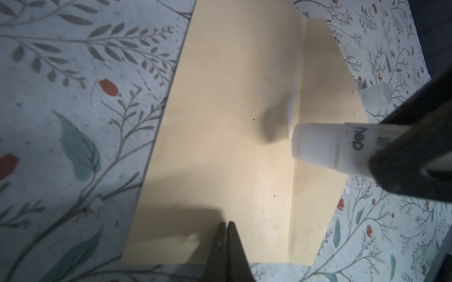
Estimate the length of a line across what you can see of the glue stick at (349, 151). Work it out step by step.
Real size ≈ 2.4 cm
Edge pixels: (349, 174), (351, 123)
Size in pixels = √((351 - 349)² + (174 - 123)²) = 51 px
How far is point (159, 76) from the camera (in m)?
0.095
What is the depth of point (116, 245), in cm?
7.6
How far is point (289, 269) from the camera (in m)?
0.118
